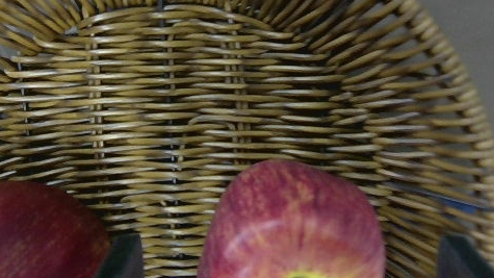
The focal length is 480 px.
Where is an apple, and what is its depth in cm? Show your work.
Pixel: (291, 268)
Endpoints: (203, 249), (384, 249)
Size in the image = 384 - 203 = 181 px
True size: about 5.8 cm
Distance from the camera = focal length * true size / size in the image = 480 * 5.8 / 181 = 15.4 cm
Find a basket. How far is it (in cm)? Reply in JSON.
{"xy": [125, 48], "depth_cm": 19.5}
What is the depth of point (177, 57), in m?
0.194
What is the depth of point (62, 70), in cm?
19.9
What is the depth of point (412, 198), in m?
0.191
